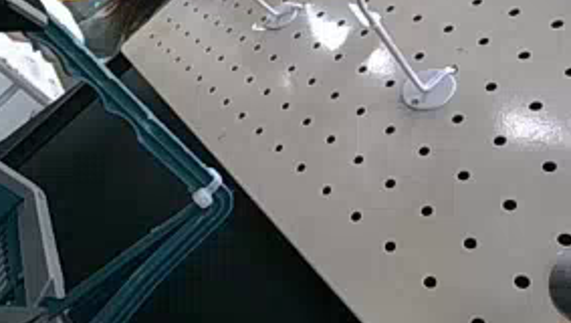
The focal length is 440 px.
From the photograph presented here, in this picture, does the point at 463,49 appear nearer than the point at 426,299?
No

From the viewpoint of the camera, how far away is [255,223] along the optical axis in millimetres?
321

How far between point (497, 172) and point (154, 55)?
386 mm

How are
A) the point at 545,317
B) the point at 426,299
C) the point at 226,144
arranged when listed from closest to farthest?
the point at 545,317, the point at 426,299, the point at 226,144

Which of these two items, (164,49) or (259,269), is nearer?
(259,269)

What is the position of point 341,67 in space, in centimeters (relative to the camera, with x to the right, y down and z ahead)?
(4.3, -7.4, 35.0)

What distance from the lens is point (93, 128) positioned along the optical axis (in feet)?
1.71

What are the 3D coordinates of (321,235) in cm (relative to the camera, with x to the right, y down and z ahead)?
(2.2, 4.6, 27.6)

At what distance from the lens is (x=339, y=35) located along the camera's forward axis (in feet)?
1.22

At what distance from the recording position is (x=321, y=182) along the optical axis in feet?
0.97

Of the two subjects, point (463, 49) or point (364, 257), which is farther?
point (463, 49)

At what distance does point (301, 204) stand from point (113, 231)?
0.649 ft

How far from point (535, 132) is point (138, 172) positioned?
1.106 feet

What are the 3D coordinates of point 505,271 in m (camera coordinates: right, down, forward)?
(0.107, 0.054, 0.222)

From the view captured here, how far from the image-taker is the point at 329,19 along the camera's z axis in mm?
390

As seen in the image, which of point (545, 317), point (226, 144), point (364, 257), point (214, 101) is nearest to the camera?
point (545, 317)

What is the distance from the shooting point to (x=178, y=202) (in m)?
0.38

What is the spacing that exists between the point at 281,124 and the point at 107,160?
0.23 metres

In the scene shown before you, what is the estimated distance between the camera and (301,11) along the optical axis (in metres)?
0.42

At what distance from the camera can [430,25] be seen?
334 mm

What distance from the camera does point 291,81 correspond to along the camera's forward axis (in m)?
0.37

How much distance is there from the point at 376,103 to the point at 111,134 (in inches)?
12.64

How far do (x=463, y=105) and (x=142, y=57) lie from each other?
14.60 inches
